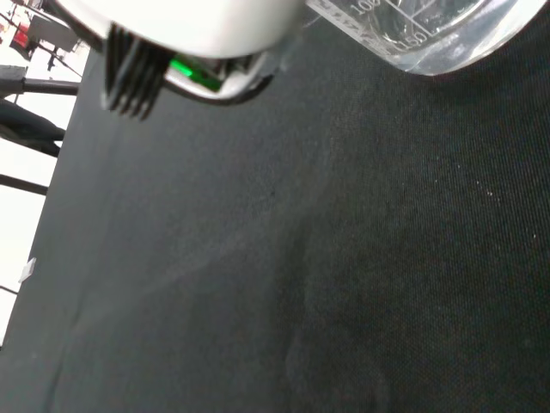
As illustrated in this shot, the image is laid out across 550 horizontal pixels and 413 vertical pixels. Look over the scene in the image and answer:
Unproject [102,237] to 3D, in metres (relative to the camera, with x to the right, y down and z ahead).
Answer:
(-0.125, 0.022, 0.378)

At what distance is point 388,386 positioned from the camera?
13.5cm

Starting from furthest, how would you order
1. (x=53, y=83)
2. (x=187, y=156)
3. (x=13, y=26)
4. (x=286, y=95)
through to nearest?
(x=13, y=26) → (x=53, y=83) → (x=187, y=156) → (x=286, y=95)

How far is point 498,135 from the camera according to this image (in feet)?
0.440

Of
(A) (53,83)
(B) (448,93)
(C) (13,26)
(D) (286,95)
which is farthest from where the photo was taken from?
(C) (13,26)

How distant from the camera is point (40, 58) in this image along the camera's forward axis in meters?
4.406

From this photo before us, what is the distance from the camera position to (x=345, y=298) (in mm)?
158

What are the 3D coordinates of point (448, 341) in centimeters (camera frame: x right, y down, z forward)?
(4.1, 3.2, 12.6)

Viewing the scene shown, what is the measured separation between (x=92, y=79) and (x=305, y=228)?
0.510 meters

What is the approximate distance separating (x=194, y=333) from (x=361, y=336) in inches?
3.87

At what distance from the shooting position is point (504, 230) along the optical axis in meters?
0.124

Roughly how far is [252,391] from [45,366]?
0.264 meters

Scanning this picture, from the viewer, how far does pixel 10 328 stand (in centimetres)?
52.1

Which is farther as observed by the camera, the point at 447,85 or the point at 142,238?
the point at 142,238

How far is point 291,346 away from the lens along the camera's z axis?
17.1cm

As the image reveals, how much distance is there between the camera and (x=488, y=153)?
0.441 feet

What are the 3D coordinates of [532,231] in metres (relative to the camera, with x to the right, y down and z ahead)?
(0.057, 0.005, 0.118)

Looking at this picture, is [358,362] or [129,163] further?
[129,163]

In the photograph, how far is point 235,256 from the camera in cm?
21.9

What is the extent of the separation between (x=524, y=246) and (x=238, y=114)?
17.2 cm

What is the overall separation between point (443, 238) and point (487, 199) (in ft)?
0.049

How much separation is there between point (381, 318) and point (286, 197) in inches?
2.84

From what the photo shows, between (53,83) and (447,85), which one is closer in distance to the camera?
(447,85)
